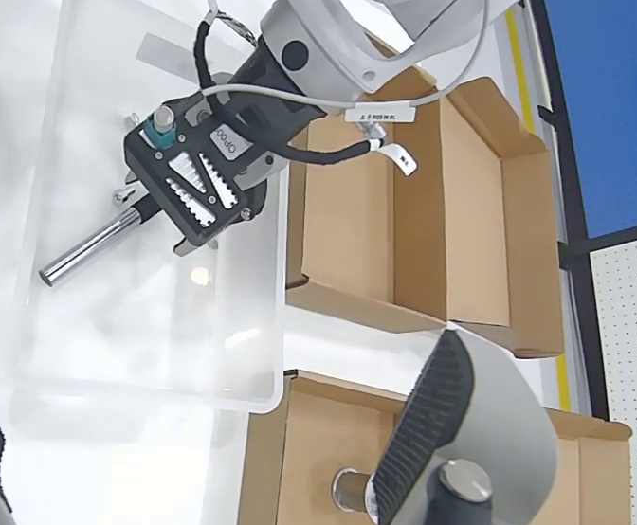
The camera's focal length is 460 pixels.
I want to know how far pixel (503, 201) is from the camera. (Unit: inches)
29.3
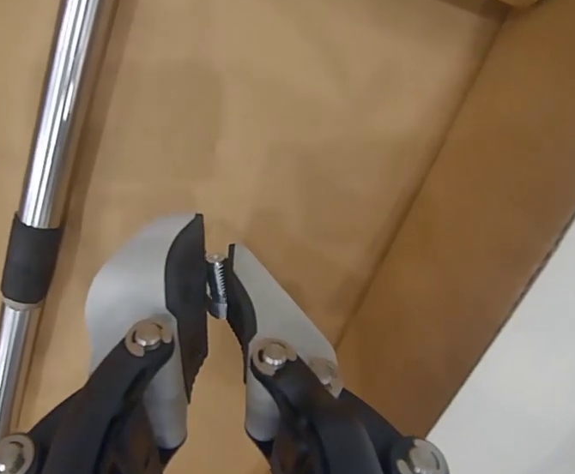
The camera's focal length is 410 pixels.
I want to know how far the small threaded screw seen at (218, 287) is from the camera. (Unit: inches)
5.0
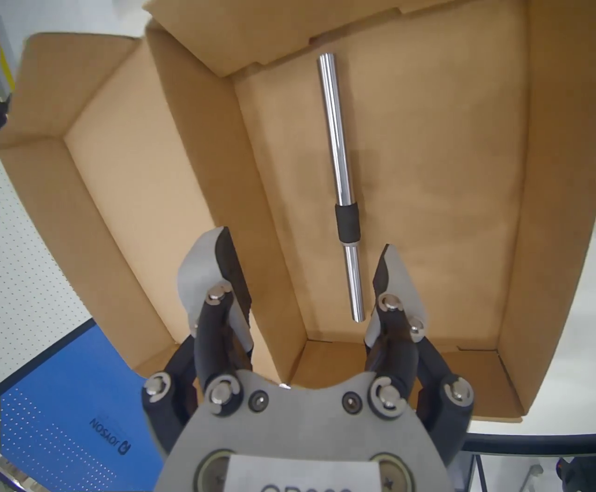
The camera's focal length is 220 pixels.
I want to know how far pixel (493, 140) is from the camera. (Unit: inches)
5.5
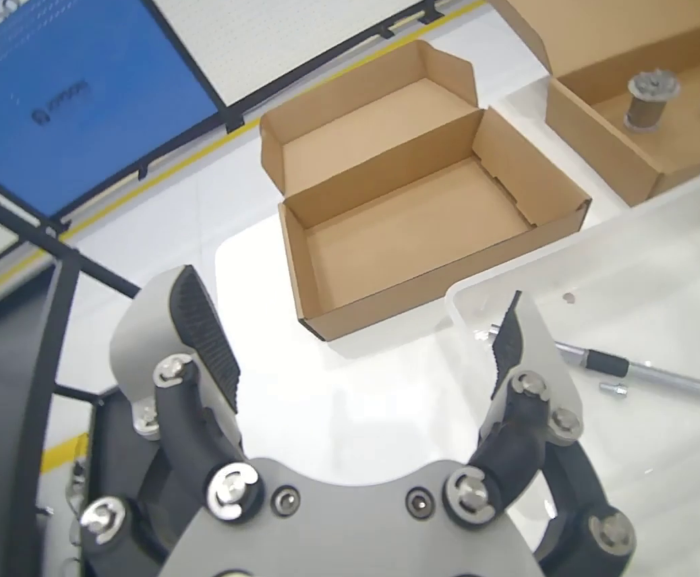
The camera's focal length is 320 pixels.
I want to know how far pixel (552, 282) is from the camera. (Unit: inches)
13.7
